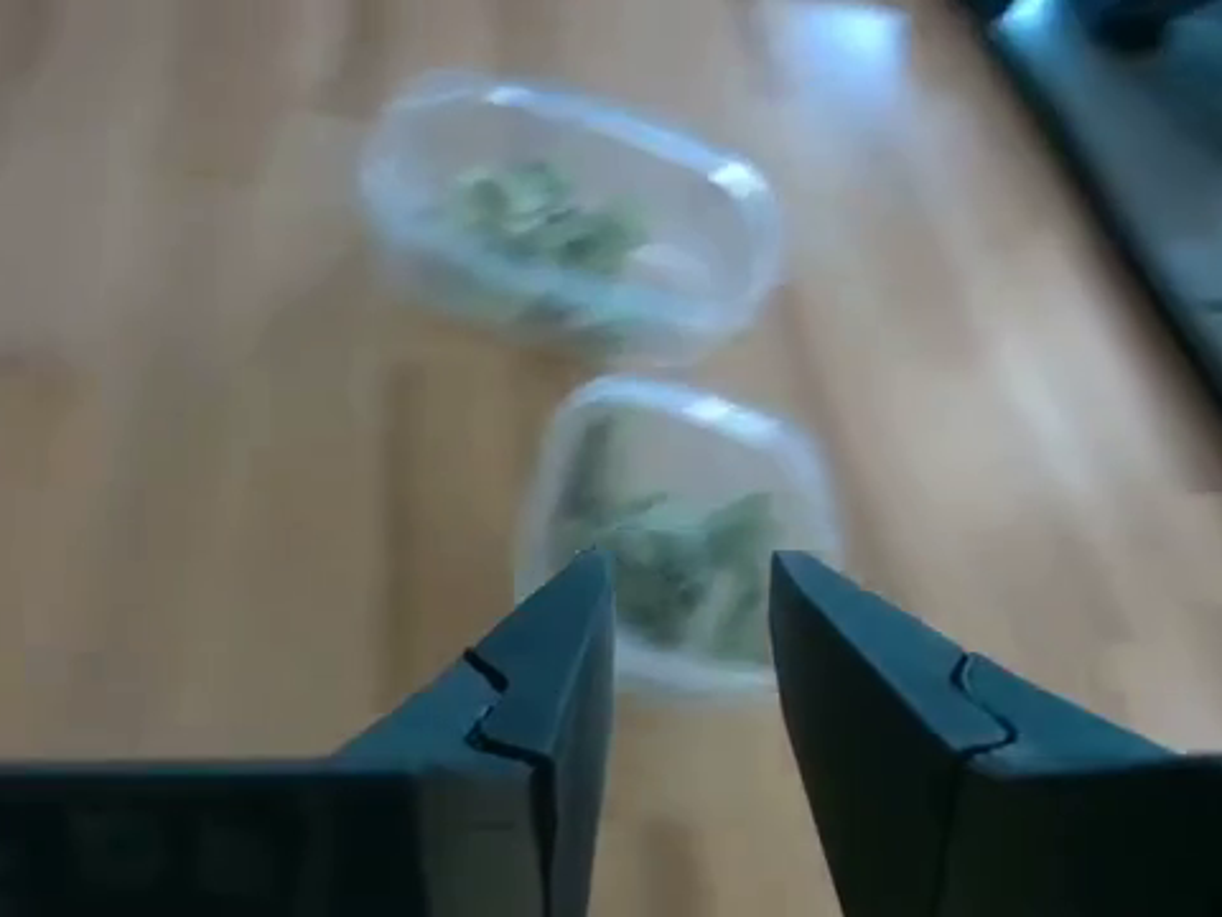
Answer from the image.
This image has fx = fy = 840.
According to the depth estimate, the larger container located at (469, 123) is 32.3 cm from the camera.
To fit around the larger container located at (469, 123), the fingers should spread 14.6 cm.
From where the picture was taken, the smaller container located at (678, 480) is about 24.6 cm away.
